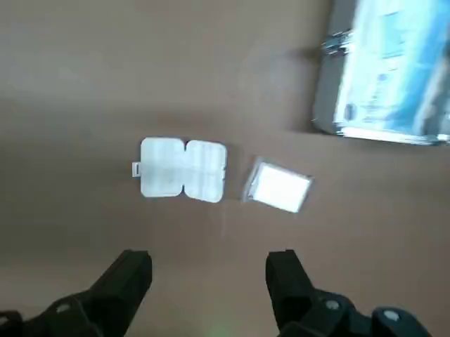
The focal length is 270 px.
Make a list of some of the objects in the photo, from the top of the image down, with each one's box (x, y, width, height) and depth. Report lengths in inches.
- open white plastic case: [314, 0, 136, 145]; 15.6 in
- open white plastic case: [132, 138, 95, 65]; 20.2 in

